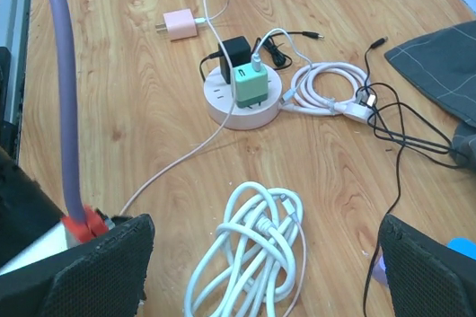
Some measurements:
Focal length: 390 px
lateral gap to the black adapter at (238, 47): 4.6 cm left
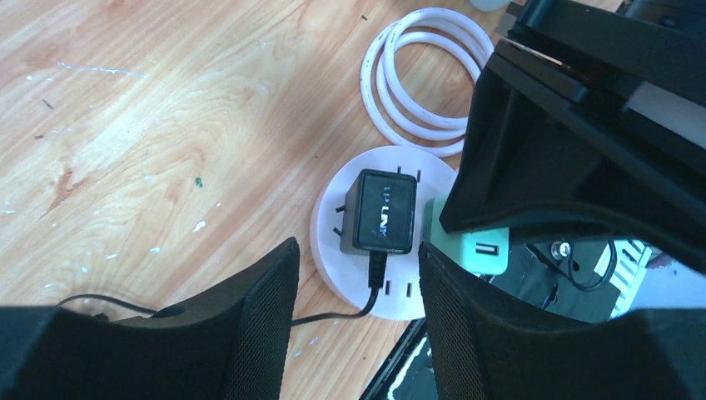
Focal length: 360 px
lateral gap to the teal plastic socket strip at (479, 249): 5.5 cm right
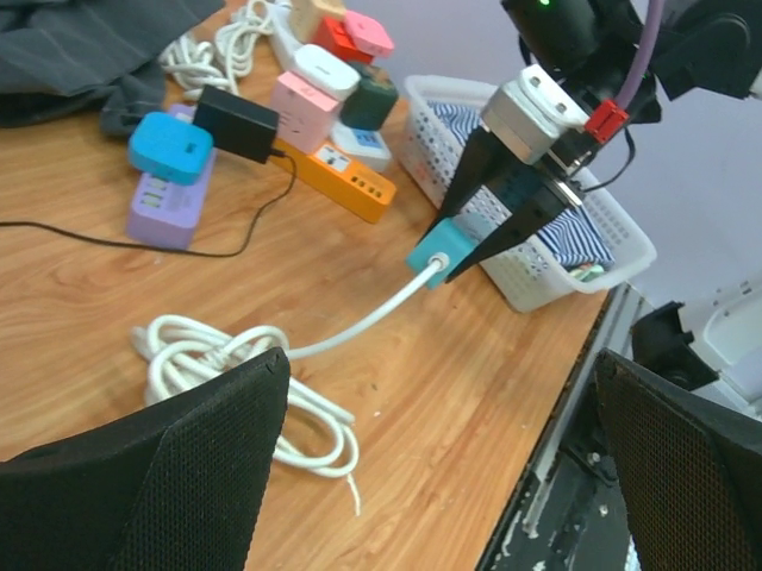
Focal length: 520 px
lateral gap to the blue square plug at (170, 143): 23.4 cm left
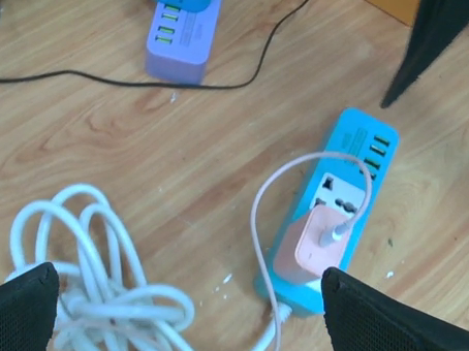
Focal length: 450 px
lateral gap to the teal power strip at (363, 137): 12.8 cm right
